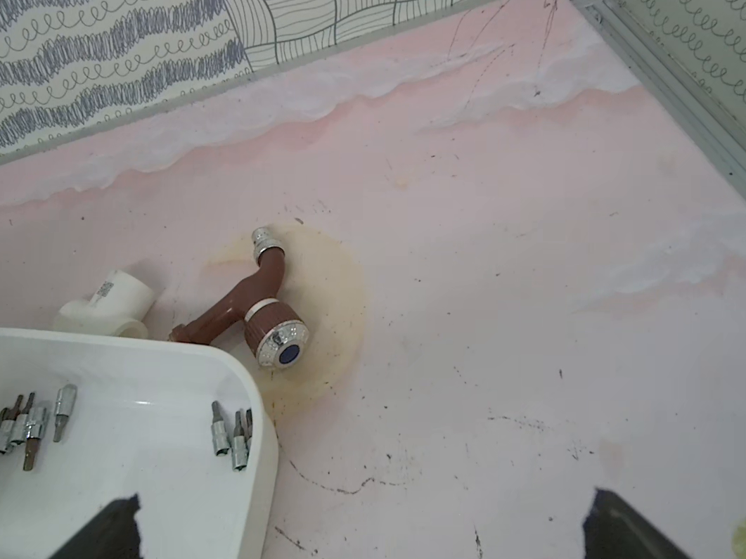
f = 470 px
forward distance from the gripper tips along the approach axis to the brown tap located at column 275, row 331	0.184 m
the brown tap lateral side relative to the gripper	left
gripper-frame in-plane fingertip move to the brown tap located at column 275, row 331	left: 0.053 m, down: 0.090 m
